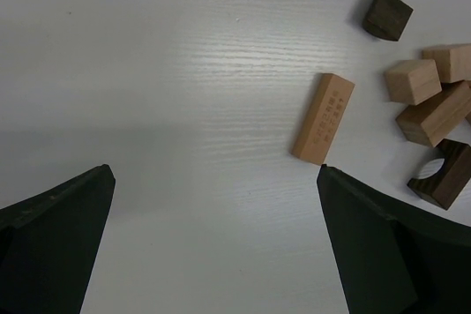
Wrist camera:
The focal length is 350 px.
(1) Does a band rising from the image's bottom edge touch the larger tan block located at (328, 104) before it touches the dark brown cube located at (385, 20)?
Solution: yes
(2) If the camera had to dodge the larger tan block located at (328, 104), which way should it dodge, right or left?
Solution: left
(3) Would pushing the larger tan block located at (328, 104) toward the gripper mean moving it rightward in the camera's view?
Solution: no
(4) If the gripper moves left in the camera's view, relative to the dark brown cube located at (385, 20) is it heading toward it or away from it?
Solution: away from it
